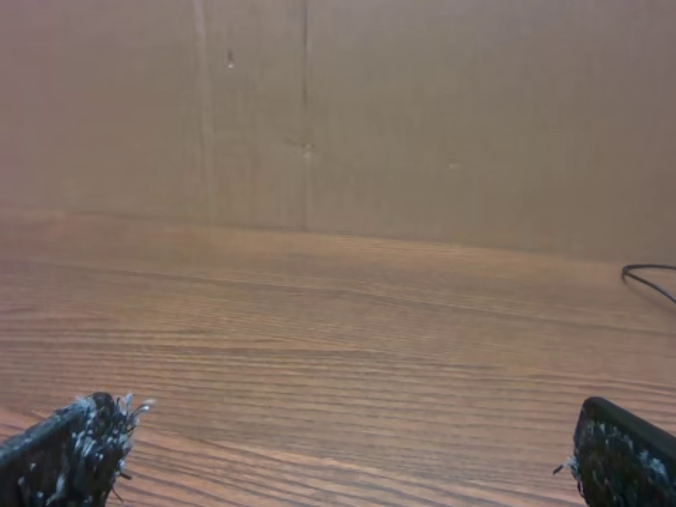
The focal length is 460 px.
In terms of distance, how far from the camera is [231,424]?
334mm

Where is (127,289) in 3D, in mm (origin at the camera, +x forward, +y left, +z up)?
(507, 230, -39)

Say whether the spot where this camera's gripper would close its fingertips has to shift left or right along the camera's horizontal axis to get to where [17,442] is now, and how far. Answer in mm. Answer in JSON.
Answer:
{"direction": "left", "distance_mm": 52}

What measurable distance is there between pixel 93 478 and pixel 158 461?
0.25 m

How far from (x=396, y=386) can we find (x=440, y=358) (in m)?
0.06

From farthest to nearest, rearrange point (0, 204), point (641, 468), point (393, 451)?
point (0, 204)
point (393, 451)
point (641, 468)

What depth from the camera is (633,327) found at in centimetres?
44.8

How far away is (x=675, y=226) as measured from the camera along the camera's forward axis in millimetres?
558

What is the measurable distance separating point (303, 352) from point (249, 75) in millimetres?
373

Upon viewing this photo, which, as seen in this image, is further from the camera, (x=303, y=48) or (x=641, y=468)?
(x=303, y=48)

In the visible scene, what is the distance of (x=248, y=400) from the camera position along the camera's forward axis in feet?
1.17

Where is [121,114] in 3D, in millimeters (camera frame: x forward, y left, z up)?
(646, 302, 194)

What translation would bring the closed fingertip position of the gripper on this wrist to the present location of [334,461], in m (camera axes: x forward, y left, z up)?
(0.211, 0.006, -0.105)

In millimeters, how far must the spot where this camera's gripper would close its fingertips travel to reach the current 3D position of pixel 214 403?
288

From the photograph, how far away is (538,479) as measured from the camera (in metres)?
0.29

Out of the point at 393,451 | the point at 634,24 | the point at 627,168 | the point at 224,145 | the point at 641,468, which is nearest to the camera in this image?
the point at 641,468

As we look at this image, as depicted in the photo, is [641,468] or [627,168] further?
[627,168]

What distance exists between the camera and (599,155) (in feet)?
1.78

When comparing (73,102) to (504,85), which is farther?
(73,102)

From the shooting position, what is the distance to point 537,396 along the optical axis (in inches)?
14.16

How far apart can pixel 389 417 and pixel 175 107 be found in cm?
50.2

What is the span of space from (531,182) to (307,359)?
371mm

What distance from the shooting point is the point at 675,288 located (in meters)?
0.52

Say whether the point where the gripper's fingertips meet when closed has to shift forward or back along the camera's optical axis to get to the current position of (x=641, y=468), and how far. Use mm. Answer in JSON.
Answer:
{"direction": "back", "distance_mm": 23}

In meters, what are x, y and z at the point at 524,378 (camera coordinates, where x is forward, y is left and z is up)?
(0.381, -0.158, -0.106)

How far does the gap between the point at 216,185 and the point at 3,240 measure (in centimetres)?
28.7

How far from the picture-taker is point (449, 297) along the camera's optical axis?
0.50m
